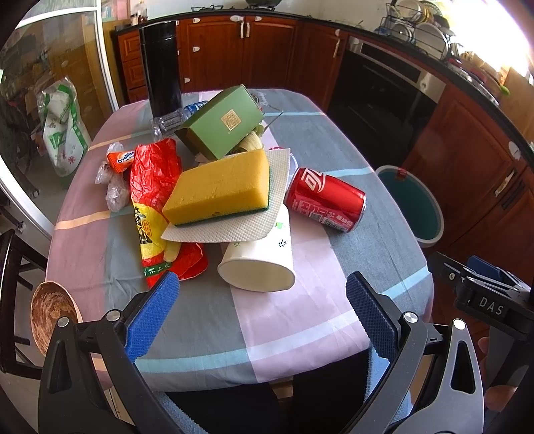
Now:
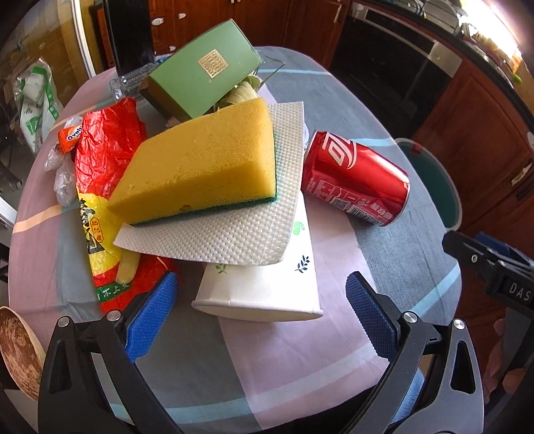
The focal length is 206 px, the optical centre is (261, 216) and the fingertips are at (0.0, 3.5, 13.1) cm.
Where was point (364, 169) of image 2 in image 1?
[330, 192]
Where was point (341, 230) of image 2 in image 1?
[318, 235]
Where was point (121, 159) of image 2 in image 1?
[164, 182]
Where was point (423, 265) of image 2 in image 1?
[388, 263]
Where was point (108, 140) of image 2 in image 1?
[154, 167]
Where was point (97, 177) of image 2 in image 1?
[146, 193]
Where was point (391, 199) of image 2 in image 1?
[350, 211]
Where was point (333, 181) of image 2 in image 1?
[309, 201]
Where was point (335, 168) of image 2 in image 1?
[310, 192]
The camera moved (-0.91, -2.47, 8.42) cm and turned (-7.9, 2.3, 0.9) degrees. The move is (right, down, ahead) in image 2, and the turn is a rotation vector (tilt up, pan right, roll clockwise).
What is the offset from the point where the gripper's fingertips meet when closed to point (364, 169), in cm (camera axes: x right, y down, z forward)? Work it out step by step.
Match in image 1: (330, 192)
Lens distortion: too large to triangulate
Depth by eye ≈ 14.1 cm
Right of the camera ≈ 8.0 cm
Down from the camera ≈ -3.6 cm
Offset = (right, down, depth) − fingertips = (8.0, -3.6, 14.1) − (0.0, 3.5, 13.1) = (8.0, -7.1, 1.0) cm
Would closing now pinch that exact spot? no
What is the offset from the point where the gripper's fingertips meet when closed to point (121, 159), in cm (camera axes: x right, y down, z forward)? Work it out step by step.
Match in image 1: (164, 182)
Lens distortion: too large to triangulate
Depth by eye ≈ 16.0 cm
Right of the camera ≈ -13.5 cm
Down from the camera ≈ -5.6 cm
Offset = (right, down, depth) − fingertips = (-13.5, -5.6, 16.0) − (0.0, 3.5, 13.1) = (-13.5, -9.1, 2.9) cm
Would closing now pinch that exact spot? no
